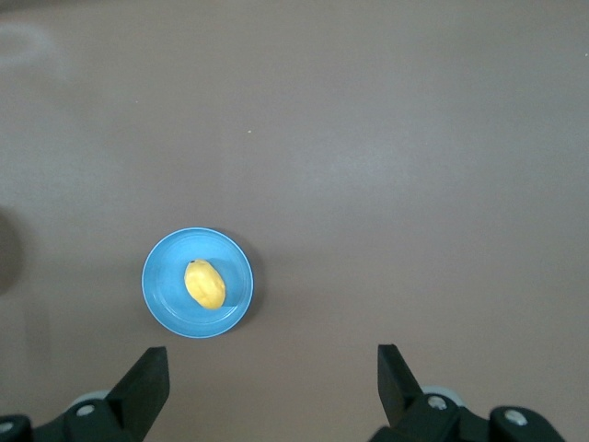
Question: What's the camera's distance to the spot at pixel <127, 114>?
A) 98.2 centimeters
B) 63.2 centimeters
Answer: B

Question: How far back from the lens is the blue plate @ <161, 295>?
A) 44.9 centimeters
B) 91.3 centimeters
C) 64.1 centimeters
D) 130.2 centimeters
Answer: C

Question: Tell me the distance from the viewpoint to the spot at pixel <335, 345>.
A) 64.7 centimeters
B) 43.4 centimeters
Answer: A

Question: Give me the depth of the spot at pixel <244, 373>.
A) 28.6 centimeters
B) 65.4 centimeters
C) 98.8 centimeters
D) 43.3 centimeters
Answer: B

Question: i need the depth for the spot at pixel <236, 159>
A) 116.6 centimeters
B) 63.2 centimeters
Answer: B

Question: Please report the distance between the lens and the spot at pixel <152, 55>.
A) 124.4 centimeters
B) 88.2 centimeters
C) 44.3 centimeters
D) 62.5 centimeters
Answer: D

Question: Less than 40 centimeters from the camera: is that where the spot at pixel <413, 331> is?
A) No
B) Yes
Answer: A

Question: Camera distance of the spot at pixel <571, 59>?
A) 246.7 centimeters
B) 97.0 centimeters
C) 154.7 centimeters
D) 60.8 centimeters
Answer: D

